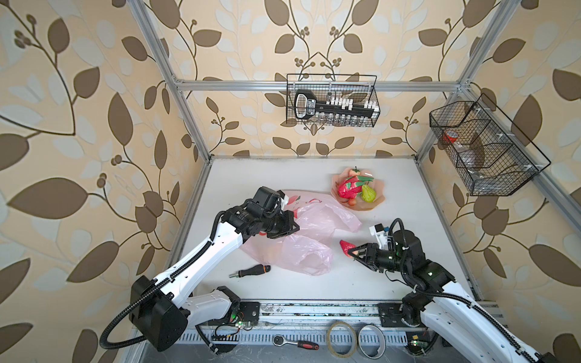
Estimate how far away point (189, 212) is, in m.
1.070
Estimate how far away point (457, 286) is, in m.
0.540
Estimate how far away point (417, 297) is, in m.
0.665
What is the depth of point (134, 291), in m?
0.406
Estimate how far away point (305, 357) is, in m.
0.686
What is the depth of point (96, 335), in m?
0.612
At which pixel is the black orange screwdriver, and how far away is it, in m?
(258, 269), 0.830 m
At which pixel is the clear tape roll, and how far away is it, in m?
(353, 346), 0.680 m
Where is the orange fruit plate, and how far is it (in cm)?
(336, 178), 108.2 cm
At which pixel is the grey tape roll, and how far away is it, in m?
(381, 348), 0.692 m
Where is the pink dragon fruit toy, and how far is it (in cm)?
(350, 187), 97.8 cm
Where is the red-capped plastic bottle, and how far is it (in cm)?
(466, 155), 72.0 cm
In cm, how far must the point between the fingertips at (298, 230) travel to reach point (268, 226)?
15.8
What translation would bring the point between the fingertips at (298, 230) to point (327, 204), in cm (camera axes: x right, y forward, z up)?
10.9, 9.0, 7.6
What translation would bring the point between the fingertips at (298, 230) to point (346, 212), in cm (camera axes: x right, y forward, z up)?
18.0, 8.9, 4.5
